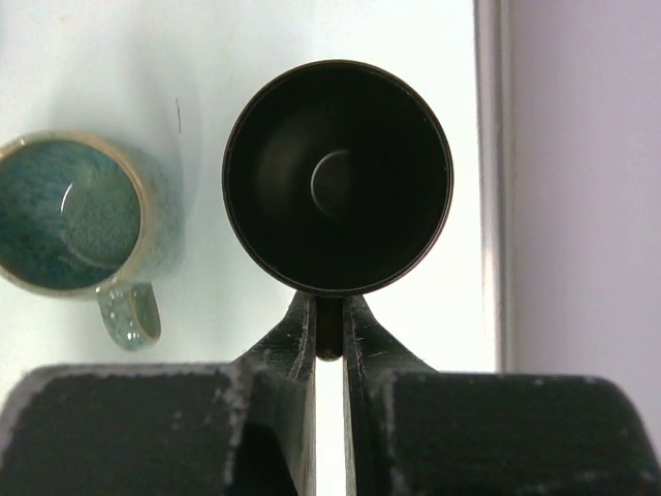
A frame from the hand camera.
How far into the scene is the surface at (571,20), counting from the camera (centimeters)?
It's about 30.5 cm away.
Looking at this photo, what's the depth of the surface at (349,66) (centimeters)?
I'd say 11.1 cm.
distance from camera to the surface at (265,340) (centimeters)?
Looks like 9.3 cm.
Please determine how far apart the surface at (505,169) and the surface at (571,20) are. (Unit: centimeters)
Approximately 12.0 cm.
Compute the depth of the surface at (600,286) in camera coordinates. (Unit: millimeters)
Somewhere near 295 mm.
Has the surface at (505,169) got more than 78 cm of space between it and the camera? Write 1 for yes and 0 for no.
0
